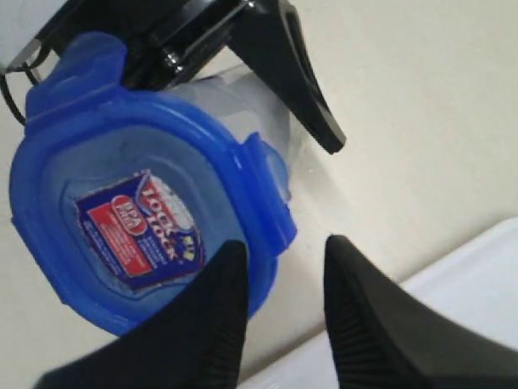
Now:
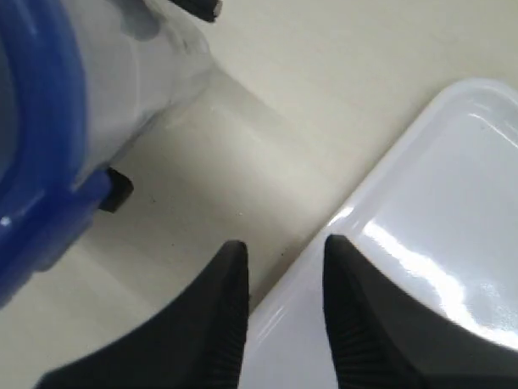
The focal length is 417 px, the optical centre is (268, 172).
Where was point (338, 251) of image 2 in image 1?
on the gripper
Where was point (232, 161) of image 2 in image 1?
[316, 221]
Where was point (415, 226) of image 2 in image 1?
hidden
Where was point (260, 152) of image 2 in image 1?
[341, 220]
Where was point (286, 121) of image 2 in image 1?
[369, 202]
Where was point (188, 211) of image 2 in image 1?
hidden
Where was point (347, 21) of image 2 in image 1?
[441, 138]
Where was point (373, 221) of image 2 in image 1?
hidden
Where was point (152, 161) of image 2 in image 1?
hidden
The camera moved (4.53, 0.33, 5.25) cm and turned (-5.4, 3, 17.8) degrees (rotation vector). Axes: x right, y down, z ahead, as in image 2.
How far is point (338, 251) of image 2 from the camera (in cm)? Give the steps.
Match in image 1: it moves with the camera, so can't triangulate
Depth by eye ≈ 10.4 cm
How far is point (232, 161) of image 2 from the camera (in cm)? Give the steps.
Match in image 1: (316, 221)
Lens distortion: small
Corrected for the turn = (316, 221) rotated by (5.4, -3, -17.8) degrees = (301, 168)
Parallax in x = 301 − 232 = 69 px
Pixels from centre = 301 − 268 = 33 px
Depth = (focal length × move right − pixels from centre × move ahead) / parallax = (417 × 4.53 − 33 × 5.25) / 69 = (1889.01 − 173.25) / 69 = 1715.76 / 69 = 24.9 cm
